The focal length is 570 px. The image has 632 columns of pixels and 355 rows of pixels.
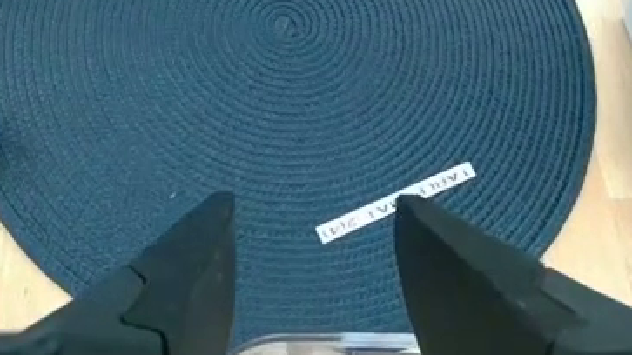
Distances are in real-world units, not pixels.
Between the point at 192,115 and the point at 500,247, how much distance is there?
0.248m

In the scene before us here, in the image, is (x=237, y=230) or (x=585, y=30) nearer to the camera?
(x=237, y=230)

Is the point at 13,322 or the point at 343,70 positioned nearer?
the point at 13,322

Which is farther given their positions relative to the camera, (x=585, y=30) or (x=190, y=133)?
(x=585, y=30)

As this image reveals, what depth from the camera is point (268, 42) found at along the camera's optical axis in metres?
0.333

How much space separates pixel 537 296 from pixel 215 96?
26.7 cm

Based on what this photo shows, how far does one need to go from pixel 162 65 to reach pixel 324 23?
0.338 ft

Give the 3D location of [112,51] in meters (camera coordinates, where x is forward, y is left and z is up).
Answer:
(0.312, 0.119, 0.073)

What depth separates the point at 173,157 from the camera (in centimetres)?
29.9

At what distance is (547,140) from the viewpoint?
347 mm

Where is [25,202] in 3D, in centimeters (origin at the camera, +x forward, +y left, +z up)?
(27.6, 15.0, -1.3)

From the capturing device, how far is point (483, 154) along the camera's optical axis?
0.335m

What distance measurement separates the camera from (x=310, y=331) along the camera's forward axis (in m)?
0.285

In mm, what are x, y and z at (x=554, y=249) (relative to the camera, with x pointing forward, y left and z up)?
(327, -131, -39)

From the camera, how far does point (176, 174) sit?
0.297 metres

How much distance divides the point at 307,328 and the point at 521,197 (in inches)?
5.66

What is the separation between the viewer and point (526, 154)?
341mm

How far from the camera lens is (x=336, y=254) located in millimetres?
300

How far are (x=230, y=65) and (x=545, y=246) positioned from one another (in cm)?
20.4

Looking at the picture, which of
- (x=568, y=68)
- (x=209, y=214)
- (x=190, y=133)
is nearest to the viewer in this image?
(x=209, y=214)

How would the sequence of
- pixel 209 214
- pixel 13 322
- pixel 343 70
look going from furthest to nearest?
pixel 343 70 > pixel 13 322 > pixel 209 214

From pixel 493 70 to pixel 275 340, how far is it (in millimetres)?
210

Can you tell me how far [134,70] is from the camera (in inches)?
12.24
